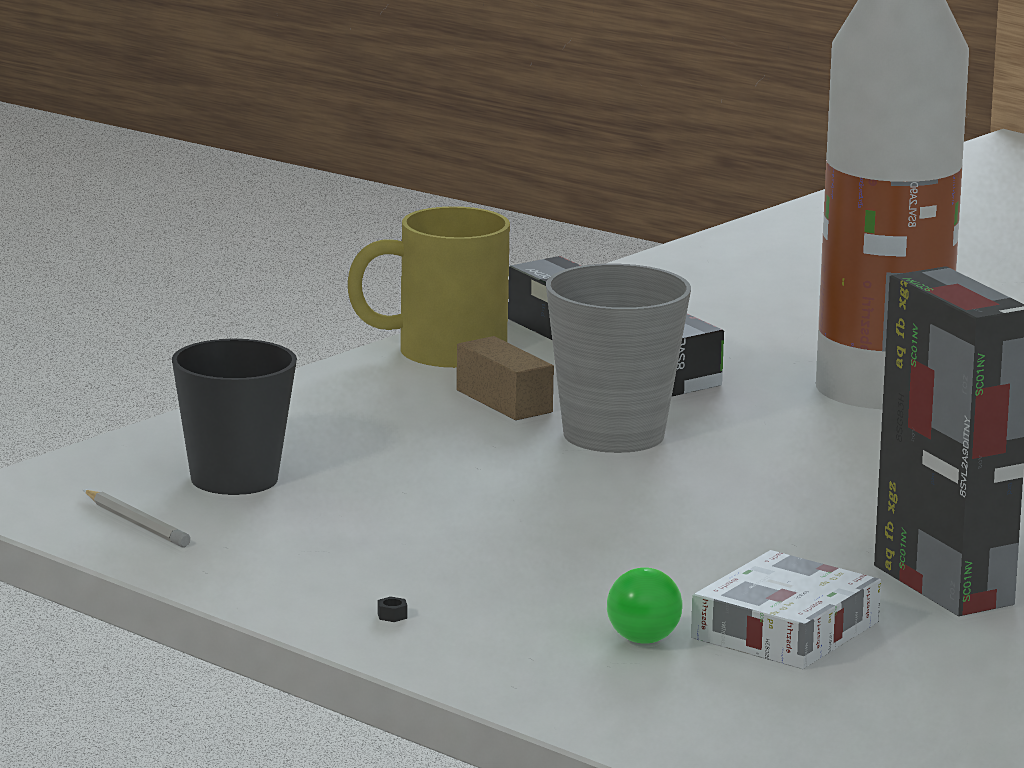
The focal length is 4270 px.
Which is more close to camera, the spot at [961, 755] or the cup at [616, 352]?
spot at [961, 755]

Check whether the distance from the camera to the box at [952, 440] exceeds 1 meter.
Yes

depth of the pencil at [139, 518]
[m] Round it. Digits only.
2.6

The spot at [402, 494] vs the spot at [707, 65], which is nearer the lens?
spot at [402, 494]

How far away from the viewer does the spot at [602, 405] sit (m)? Round it. Digits only.
2.7

Not the pixel distance, the real one: how far is the pencil at [139, 518] from the cup at [616, 352] (m)? Round it. Digits only.
0.3

how far apart the box at [952, 440] and the spot at [602, 405]
[m] Round it. Digits only.
0.3

Would you say the spot at [190, 335] or the spot at [477, 313] is farther from the camera?
spot at [190, 335]

